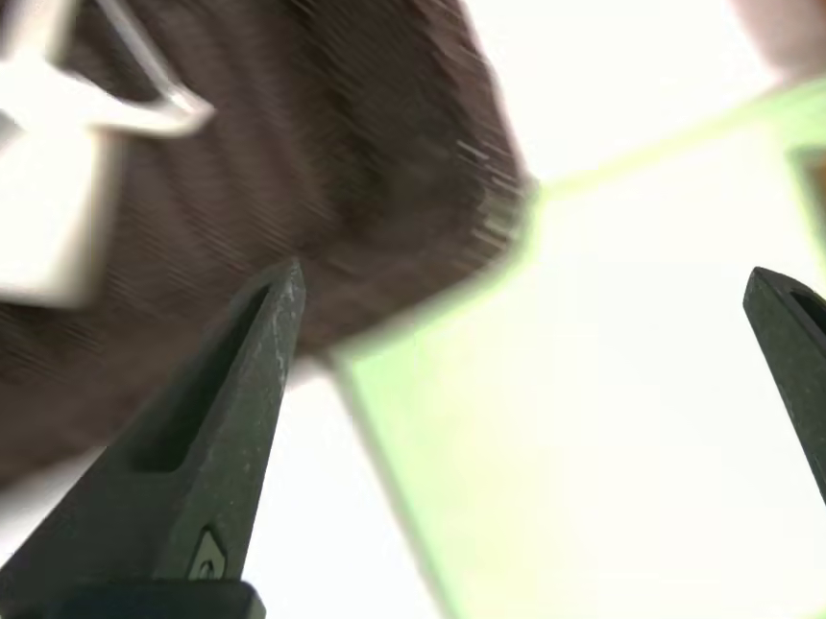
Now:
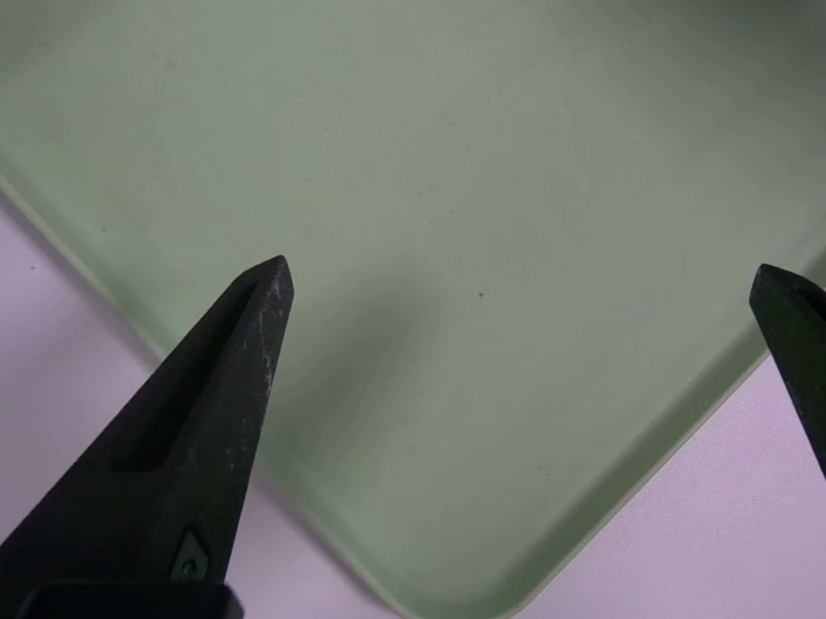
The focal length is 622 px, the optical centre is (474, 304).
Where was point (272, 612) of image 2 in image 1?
out of view
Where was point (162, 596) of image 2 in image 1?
on the gripper
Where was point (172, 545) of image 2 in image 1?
on the gripper
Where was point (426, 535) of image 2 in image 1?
out of view
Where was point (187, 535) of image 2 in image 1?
on the gripper
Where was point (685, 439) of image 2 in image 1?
out of view
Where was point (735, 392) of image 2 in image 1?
out of view
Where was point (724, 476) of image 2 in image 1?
out of view
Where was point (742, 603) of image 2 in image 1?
out of view
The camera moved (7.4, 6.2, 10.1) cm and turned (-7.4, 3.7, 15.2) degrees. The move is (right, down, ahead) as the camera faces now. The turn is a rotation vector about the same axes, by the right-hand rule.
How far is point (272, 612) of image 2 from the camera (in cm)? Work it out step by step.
In image 1: out of view, so can't triangulate
Estimated depth: about 19.7 cm
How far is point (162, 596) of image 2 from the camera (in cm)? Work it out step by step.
In image 1: it moves with the camera, so can't triangulate
Estimated depth: about 5.8 cm
